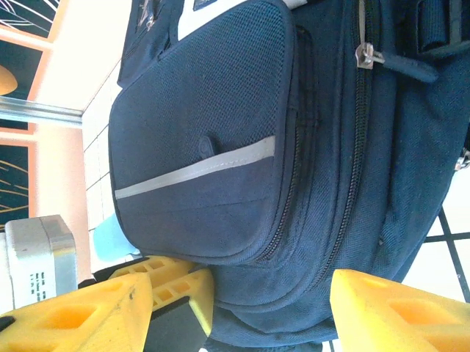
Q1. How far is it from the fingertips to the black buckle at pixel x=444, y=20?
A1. 0.153 metres

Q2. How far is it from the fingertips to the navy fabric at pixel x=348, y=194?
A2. 0.078 metres

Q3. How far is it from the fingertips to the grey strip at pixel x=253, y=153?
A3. 0.075 metres

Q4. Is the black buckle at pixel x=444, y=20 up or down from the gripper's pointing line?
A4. up

